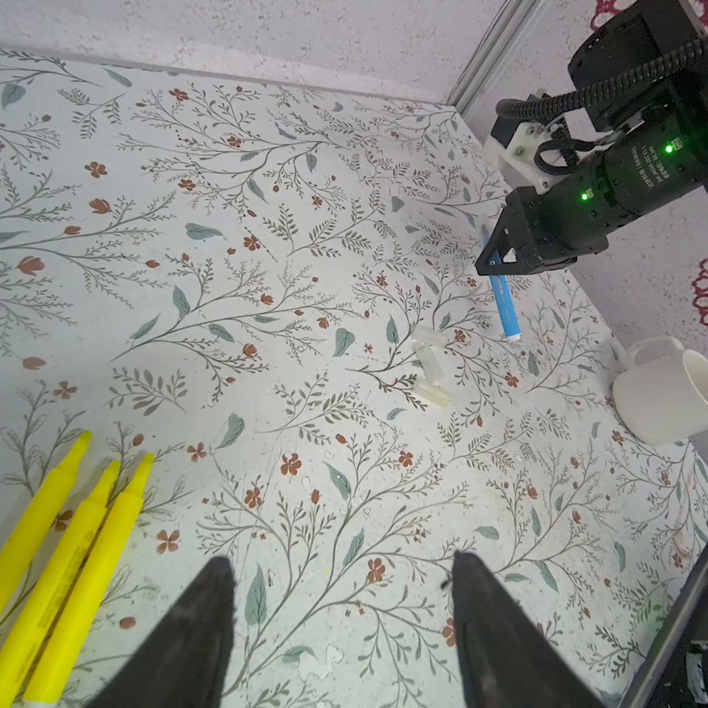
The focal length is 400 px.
> what in-plane offset gets the end effector aligned with the yellow pen at (72,628) in the wrist cam view
0.141 meters to the left / 0.118 meters down.
> What lateral correction lines the TCP up with the blue pen at (501,291)?
0.156 meters to the right.
> Going 0.036 meters along the direction the fingers point: short of the yellow pen at (72,628) still? (Y/N)
Y.
> How far does the hand need to go straight ahead to be even with the blue pen at (501,291)?
Approx. 0.338 meters.
